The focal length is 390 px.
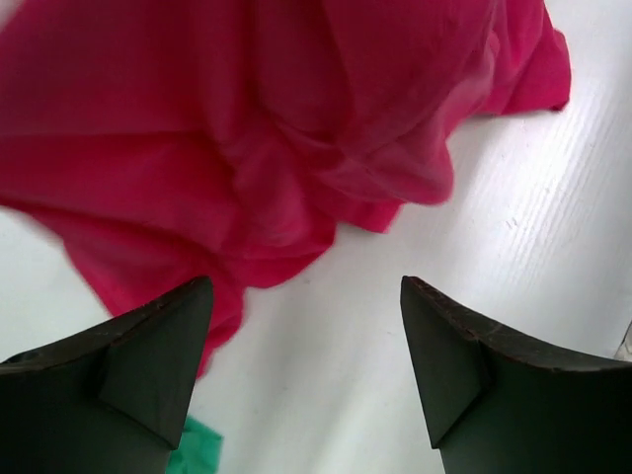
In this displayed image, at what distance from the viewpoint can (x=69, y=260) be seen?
325 mm

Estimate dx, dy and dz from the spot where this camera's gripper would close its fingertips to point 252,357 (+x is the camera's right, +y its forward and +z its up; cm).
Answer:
(-4.6, 15.2, -7.4)

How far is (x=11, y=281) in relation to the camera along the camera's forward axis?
13.37 inches

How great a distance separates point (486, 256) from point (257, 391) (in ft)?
0.66

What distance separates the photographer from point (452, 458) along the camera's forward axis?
0.09m

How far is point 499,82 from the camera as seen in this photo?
0.23 m

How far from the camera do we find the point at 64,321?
13.01 inches

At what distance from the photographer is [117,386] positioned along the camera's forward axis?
81 mm

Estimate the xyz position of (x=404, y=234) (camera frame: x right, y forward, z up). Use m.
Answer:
(0.063, 0.283, 0.006)

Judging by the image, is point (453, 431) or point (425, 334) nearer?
point (453, 431)

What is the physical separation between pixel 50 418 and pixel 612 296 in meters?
0.31

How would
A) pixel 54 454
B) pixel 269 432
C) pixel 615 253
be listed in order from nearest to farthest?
pixel 54 454 < pixel 615 253 < pixel 269 432

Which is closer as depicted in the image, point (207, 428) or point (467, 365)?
point (467, 365)

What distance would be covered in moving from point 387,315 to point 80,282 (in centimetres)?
25.9

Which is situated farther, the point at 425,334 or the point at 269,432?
the point at 269,432

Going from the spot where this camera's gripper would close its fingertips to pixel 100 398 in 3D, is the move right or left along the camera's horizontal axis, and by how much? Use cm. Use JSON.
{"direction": "left", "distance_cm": 3.7}

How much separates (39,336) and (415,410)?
0.32 metres

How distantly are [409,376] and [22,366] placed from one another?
256mm

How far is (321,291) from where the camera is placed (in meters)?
0.29

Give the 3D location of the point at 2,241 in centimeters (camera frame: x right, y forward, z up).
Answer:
(-28.2, 34.1, 0.1)

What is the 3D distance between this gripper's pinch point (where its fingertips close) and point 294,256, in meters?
0.13

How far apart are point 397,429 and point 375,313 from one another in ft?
0.28

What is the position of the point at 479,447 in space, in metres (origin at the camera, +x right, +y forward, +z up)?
(0.033, 0.078, -0.042)

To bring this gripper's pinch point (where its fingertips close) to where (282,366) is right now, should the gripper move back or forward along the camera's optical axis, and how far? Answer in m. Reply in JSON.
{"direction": "forward", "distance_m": 0.148}

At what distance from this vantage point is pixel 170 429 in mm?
109

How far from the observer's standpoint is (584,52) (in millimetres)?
264

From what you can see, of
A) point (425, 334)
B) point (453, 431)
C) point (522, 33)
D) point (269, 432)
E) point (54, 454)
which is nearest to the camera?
point (54, 454)
